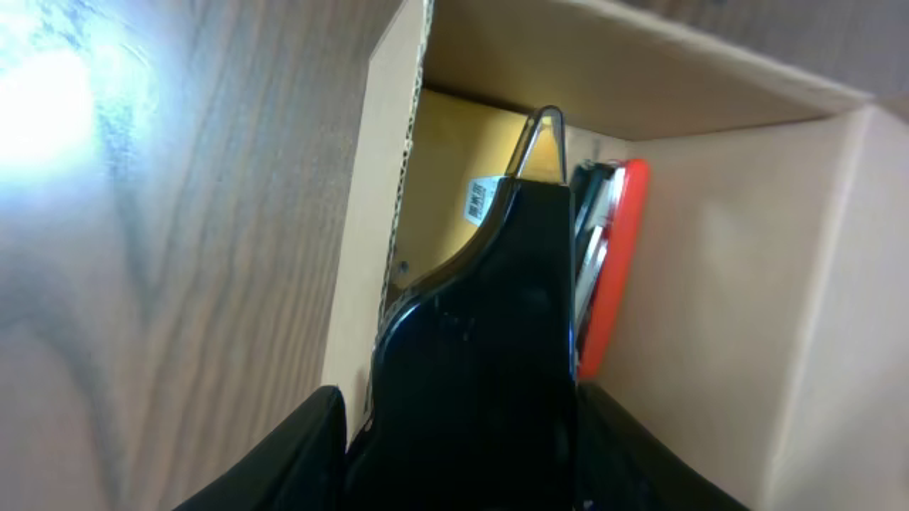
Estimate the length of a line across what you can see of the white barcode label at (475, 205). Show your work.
Physical span ≈ 1.9 cm
Endpoints: (470, 221), (485, 178)
Span in the image = √((485 − 470)² + (221 − 178)²) = 46 px
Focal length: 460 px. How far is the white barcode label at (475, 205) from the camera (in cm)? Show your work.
Distance = focal length × physical span ÷ span in the image = 460 × 1.9 ÷ 46 = 19.0 cm
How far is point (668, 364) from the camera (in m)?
0.188
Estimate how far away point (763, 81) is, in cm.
12.7
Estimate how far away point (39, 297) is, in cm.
16.2
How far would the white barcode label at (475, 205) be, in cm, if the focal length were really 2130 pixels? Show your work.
Distance = focal length × physical span ÷ span in the image = 2130 × 1.9 ÷ 46 = 88.0 cm
